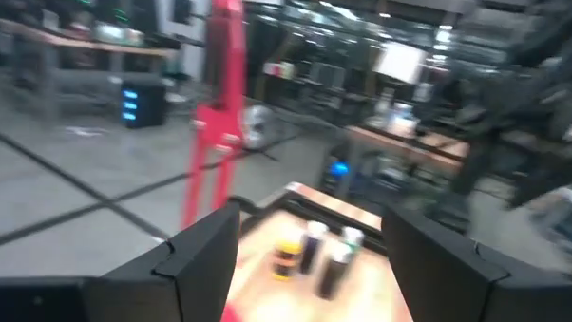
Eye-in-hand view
Question: Does the gap between the lens and point [84, 60] exceed 1.2m? True or false?
Answer: true

Question: What's the range from the camera to point [315, 16]? A rough figure will do.
Answer: I'd estimate 4.7m.

Question: Depth to point [275, 89], please. A rough figure will do.
Answer: Depth: 5.0m.

Question: How far away from the viewer does point [95, 138] sit? A rough figure will do.
Answer: That's 3.0m.

Question: Depth estimate for point [141, 47], please. A rough figure will do.
Answer: The depth is 3.3m.

